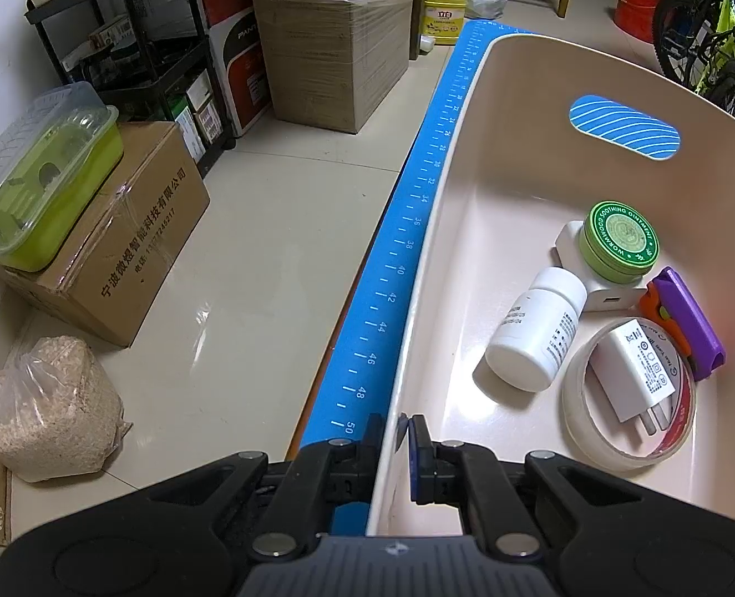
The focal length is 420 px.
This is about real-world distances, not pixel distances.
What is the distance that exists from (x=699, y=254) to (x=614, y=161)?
0.094 m

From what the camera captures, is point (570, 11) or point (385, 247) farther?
point (570, 11)

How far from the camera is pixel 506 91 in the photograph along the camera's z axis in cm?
21.1

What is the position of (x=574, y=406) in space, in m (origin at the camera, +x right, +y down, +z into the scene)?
(0.105, 0.054, 0.187)

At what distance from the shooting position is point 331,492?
3.53 inches

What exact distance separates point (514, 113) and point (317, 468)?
227mm

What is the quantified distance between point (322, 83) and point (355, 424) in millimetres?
868

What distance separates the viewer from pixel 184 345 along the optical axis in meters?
0.716

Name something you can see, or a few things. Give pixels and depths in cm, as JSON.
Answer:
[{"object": "charger", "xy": [633, 371], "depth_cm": 17.6}, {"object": "purple cutter", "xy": [689, 324], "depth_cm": 18.8}, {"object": "green tin", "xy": [619, 241], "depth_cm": 19.7}, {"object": "tape roll", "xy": [578, 423], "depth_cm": 18.4}, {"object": "white box", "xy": [600, 291], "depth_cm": 20.6}, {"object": "white bottle", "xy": [536, 329], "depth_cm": 18.5}]

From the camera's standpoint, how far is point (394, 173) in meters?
0.902

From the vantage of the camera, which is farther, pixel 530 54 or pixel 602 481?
pixel 530 54

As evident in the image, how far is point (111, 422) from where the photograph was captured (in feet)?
1.945

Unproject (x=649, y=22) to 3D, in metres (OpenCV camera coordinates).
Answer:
(1.267, -1.339, 1.276)

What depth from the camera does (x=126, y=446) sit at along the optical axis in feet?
2.048

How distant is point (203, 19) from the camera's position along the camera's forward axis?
0.670 metres

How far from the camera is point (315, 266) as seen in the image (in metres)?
0.790

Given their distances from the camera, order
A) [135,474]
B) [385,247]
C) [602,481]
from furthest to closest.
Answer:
[135,474]
[385,247]
[602,481]

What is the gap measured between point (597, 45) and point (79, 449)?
205.2 centimetres
